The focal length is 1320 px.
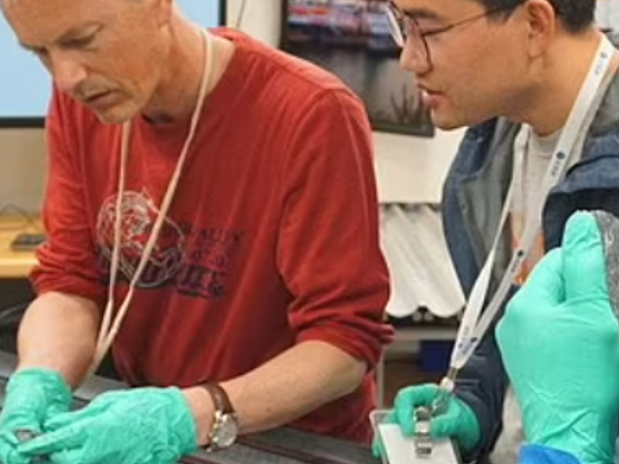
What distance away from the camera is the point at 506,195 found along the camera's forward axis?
177 cm

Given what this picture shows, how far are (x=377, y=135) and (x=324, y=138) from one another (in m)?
2.10

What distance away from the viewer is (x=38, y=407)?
1653 millimetres

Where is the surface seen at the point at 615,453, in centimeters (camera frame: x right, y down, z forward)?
(28, 20, 117)

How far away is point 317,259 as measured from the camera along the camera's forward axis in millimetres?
1761

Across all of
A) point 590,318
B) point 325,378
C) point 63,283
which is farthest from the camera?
point 63,283

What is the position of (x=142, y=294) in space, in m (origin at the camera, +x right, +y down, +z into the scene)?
(-0.24, 0.09, 1.93)

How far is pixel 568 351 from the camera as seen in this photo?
3.52ft

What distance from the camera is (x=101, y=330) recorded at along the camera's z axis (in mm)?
1972

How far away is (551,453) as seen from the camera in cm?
100

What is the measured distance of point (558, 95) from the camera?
157cm

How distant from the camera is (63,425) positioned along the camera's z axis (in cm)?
154

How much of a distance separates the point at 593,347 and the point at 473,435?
23.1 inches

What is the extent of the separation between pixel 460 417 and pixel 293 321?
11.4 inches

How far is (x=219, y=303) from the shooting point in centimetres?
187

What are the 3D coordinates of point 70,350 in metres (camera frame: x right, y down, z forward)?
(-0.34, 0.17, 1.92)

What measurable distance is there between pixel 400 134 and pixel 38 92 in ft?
3.32

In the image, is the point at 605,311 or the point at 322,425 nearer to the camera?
the point at 605,311

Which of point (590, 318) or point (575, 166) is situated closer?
point (590, 318)

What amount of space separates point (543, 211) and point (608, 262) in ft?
1.34

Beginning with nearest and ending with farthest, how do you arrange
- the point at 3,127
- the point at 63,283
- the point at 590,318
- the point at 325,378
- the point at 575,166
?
the point at 590,318 < the point at 575,166 < the point at 325,378 < the point at 63,283 < the point at 3,127

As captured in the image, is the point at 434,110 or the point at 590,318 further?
the point at 434,110

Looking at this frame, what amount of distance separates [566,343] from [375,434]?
54 centimetres
